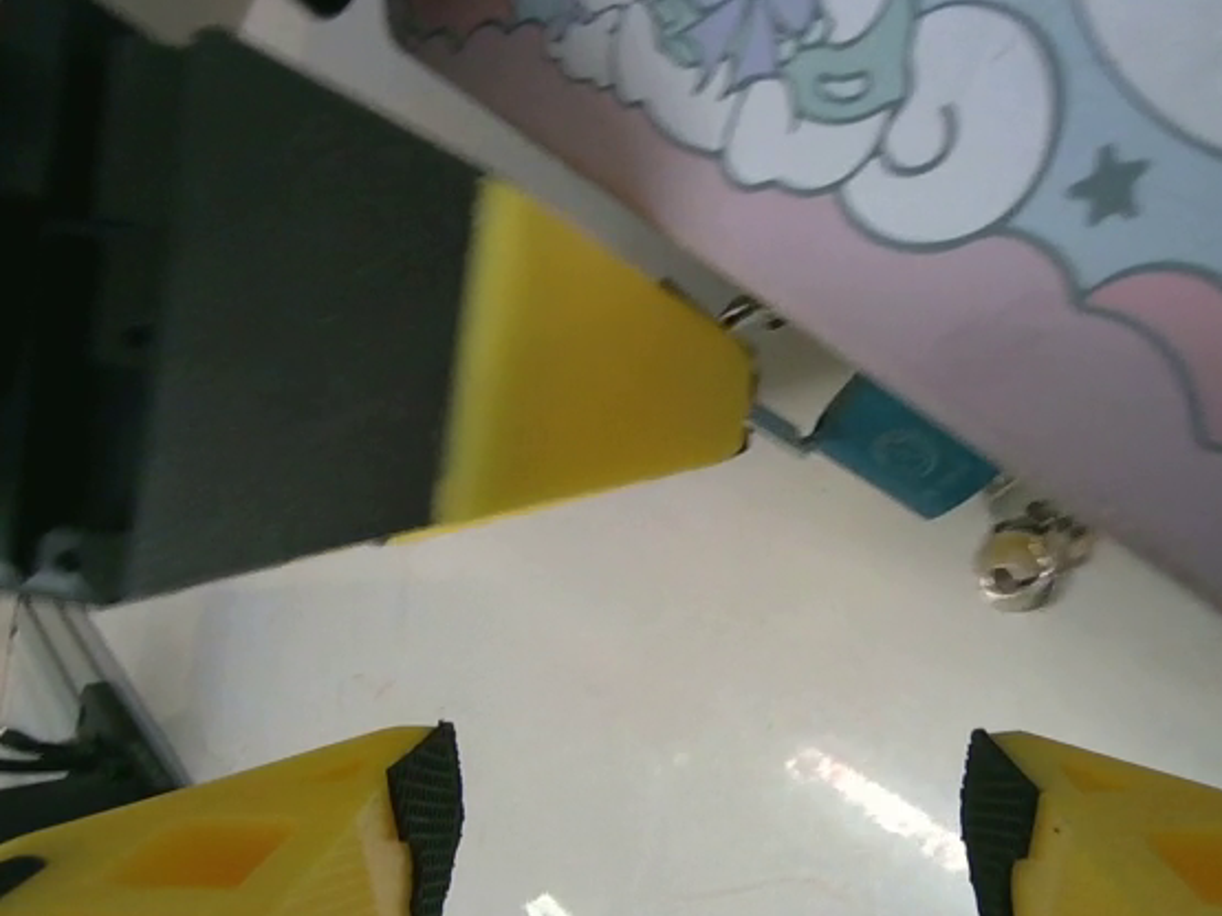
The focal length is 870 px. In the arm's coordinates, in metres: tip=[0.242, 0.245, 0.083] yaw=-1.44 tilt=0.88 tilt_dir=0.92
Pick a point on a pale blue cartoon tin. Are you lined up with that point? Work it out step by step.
Pale blue cartoon tin: pixel (1146, 177)
Spot straight below the gripper: (979, 697)
Gap right in the picture ≈ 0.047 m
Gap up in the picture ≈ 0.051 m
Picture right, in the arm's axes = (cos(yaw), sin(yaw)) = (cos(-1.44), sin(-1.44)) = (0.130, -0.991)
Picture up, in the arm's axes = (-sin(yaw), cos(yaw)) = (0.991, 0.130)
Move = gap right × picture right + gap up × picture up = 0.047 × (0.130, -0.991) + 0.051 × (0.991, 0.130) = (0.057, -0.040) m
Goal = tip + move = (0.242, 0.245) + (0.057, -0.040) = (0.299, 0.205) m
Length of the move = √(0.057² + (-0.040)²) = 0.070 m
Lined up (within 0.02 m)? 0.070 ≥ 0.02, so no
